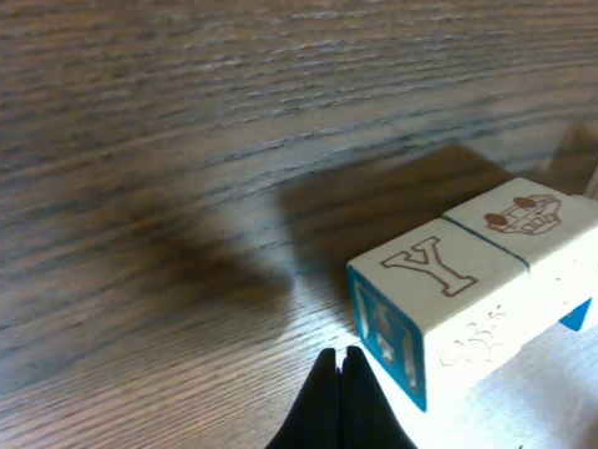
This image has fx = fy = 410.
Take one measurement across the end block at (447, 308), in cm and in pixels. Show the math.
Actual size ≈ 3.9 cm
Edge pixels: (395, 240), (493, 369)
Apparent size = √((493 - 395)² + (369 - 240)²) = 162 px
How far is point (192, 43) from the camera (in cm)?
6.6
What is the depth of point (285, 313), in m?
0.099
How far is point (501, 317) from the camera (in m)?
0.092
